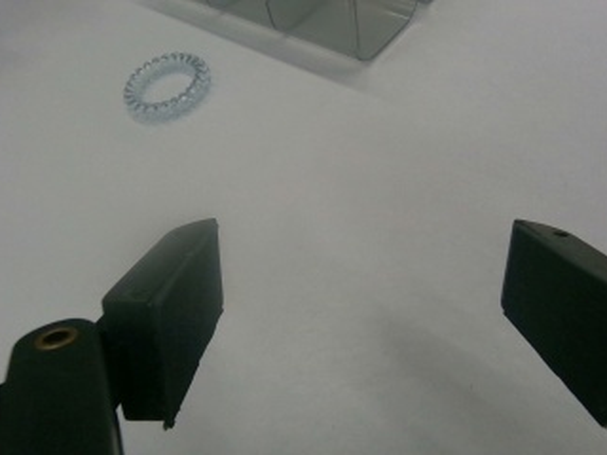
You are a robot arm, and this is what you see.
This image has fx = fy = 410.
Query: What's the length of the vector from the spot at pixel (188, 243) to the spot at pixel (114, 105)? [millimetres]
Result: around 193 mm
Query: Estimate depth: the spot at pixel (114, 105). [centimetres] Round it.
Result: around 24 cm
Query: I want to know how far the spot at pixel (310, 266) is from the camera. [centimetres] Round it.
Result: around 17 cm
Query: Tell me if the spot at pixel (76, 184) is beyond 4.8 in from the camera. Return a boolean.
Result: true
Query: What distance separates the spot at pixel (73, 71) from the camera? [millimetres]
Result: around 271 mm
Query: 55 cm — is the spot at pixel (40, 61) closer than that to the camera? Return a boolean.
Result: true
